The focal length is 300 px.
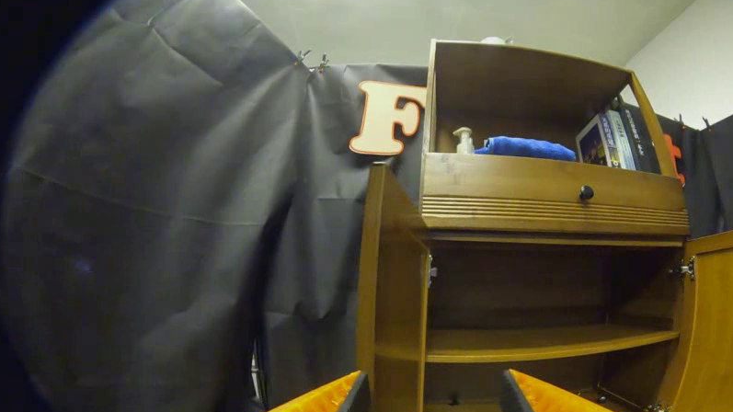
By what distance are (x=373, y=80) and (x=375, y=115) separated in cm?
18.2

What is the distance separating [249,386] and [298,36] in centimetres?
216.5

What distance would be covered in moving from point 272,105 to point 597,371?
1.32 meters

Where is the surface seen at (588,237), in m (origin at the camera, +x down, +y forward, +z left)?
(0.050, 0.385, -0.354)

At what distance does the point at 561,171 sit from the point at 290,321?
27.85 inches

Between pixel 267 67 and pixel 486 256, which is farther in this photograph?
pixel 267 67

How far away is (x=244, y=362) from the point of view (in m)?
0.60

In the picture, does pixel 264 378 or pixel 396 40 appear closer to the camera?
pixel 264 378

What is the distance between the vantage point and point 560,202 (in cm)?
40.8

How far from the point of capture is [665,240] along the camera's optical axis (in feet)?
1.13

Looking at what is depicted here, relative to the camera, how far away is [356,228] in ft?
2.79

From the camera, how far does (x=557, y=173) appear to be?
1.407ft

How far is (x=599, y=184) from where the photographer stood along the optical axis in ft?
1.32

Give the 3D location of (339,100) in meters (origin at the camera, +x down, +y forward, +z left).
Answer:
(-0.412, 0.980, 0.106)

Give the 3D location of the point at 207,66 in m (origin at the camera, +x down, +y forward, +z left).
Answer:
(-0.416, 0.607, 0.433)

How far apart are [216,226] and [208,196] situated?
0.256ft

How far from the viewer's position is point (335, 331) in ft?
2.51

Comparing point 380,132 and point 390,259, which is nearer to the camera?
point 390,259

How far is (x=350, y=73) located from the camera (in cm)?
102.0

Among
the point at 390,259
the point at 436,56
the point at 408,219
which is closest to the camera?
the point at 390,259

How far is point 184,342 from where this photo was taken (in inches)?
18.13

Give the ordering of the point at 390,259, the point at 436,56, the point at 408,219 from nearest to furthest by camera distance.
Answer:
1. the point at 390,259
2. the point at 408,219
3. the point at 436,56

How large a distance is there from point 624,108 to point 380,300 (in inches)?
32.78
